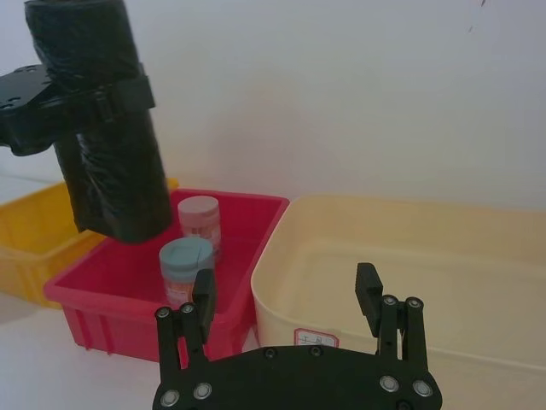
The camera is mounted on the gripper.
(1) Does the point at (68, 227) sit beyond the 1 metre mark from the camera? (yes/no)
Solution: No.
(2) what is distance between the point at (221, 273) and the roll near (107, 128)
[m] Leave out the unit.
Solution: 0.249
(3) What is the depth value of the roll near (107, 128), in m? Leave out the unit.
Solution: 0.203
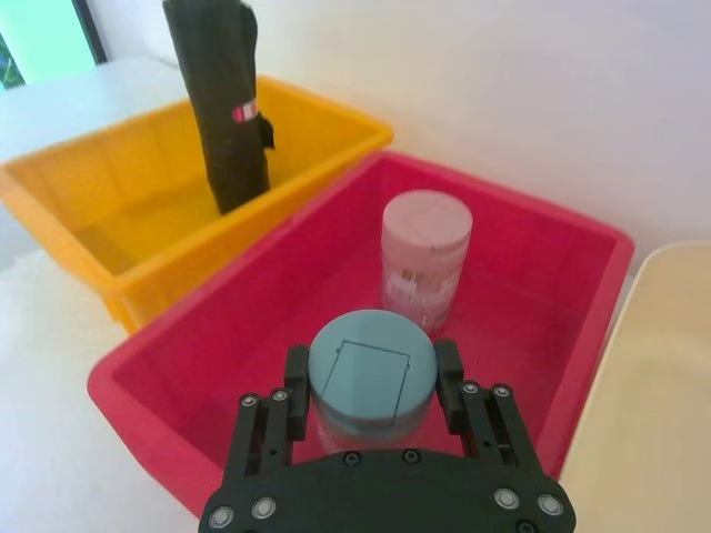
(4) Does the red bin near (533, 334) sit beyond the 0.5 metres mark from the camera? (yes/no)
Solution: No.
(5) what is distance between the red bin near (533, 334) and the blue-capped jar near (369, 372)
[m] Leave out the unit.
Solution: 0.155
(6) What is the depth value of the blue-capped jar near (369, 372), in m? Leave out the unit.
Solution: 0.168
